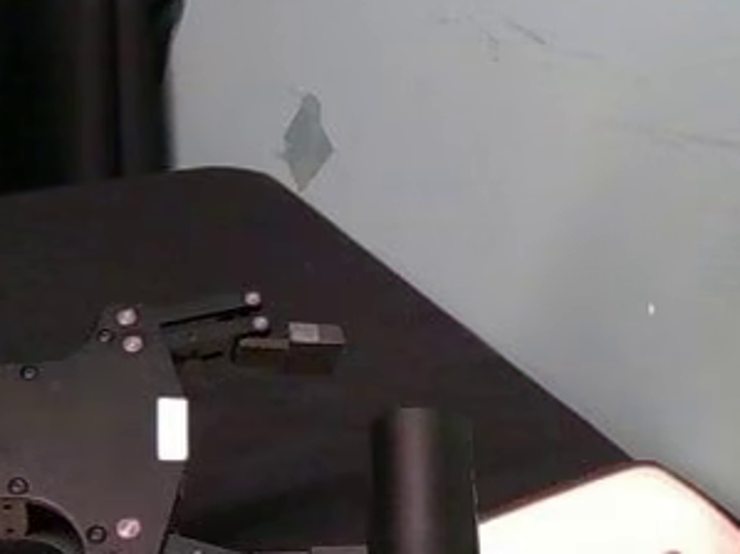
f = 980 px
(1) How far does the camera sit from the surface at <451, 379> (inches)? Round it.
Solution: Looks like 21 inches.
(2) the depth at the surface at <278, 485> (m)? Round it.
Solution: 0.45 metres or so.
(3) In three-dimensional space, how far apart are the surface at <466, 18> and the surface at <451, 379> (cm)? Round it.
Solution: They're about 20 centimetres apart.
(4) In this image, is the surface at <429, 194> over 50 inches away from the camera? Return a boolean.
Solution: False
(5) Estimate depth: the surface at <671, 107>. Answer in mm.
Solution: About 446 millimetres.
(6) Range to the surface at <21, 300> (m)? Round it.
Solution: Around 0.58 metres.
